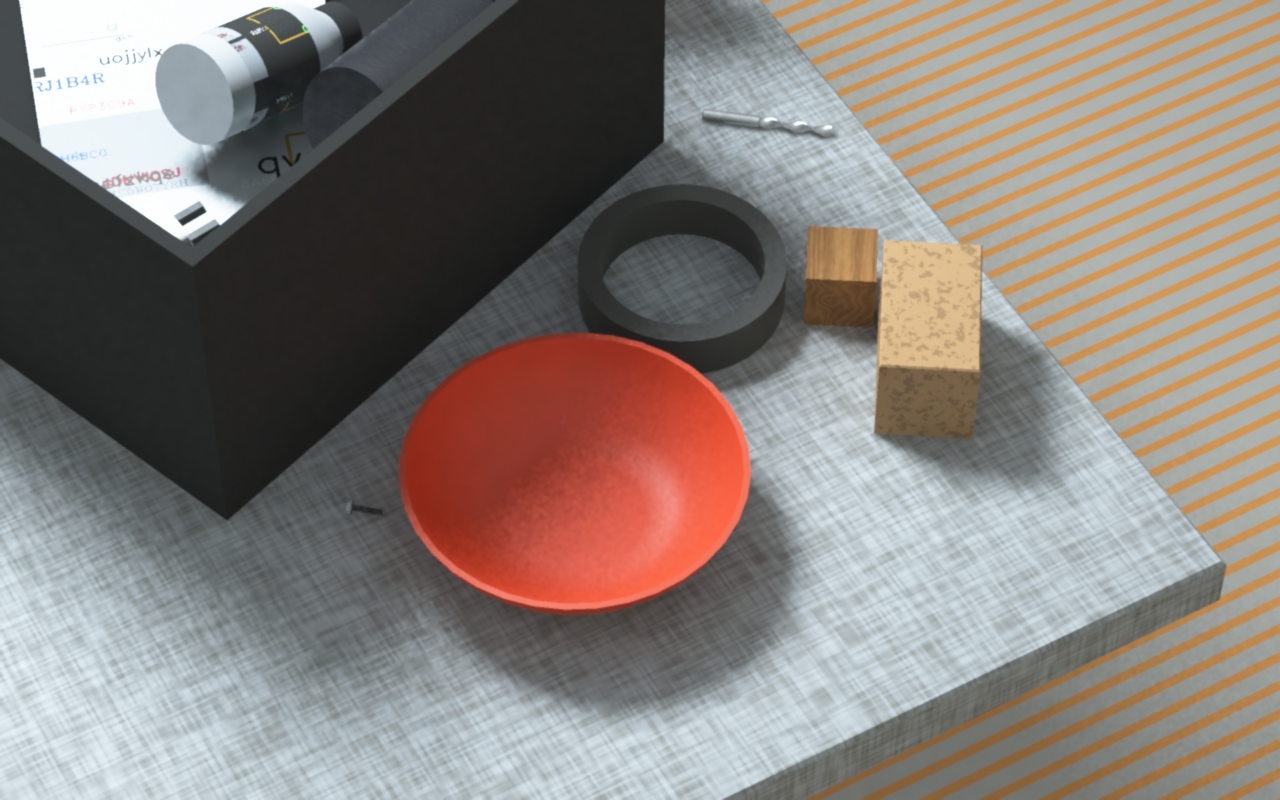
Compute the depth of the bottle at <250, 67> in camera coordinates.
(1) 2.78 metres
(2) 1.73 metres
-> 2
Say whether the bowl at <574, 473> is located less than 2 metres from the camera that shot this.
(1) No
(2) Yes
-> 2
Who's closer to the camera, the spot at pixel <882, 522> or the spot at pixel <944, 210>?
(1) the spot at pixel <882, 522>
(2) the spot at pixel <944, 210>
-> 1
What's the depth of the bolt at <363, 509> in this frame?
(1) 0.95 metres
(2) 1.67 metres
-> 2
Camera-to-spot at pixel <545, 577> range?
(1) 1.65 metres
(2) 0.81 metres
(3) 3.36 metres
-> 1
How far into the scene is the spot at pixel <235, 116>, counting from the camera?
(1) 15.52 metres
(2) 7.46 metres
(3) 3.59 metres
(4) 1.73 metres
-> 4
What's the depth to the spot at pixel <90, 754>?
(1) 0.95 metres
(2) 1.59 metres
-> 2
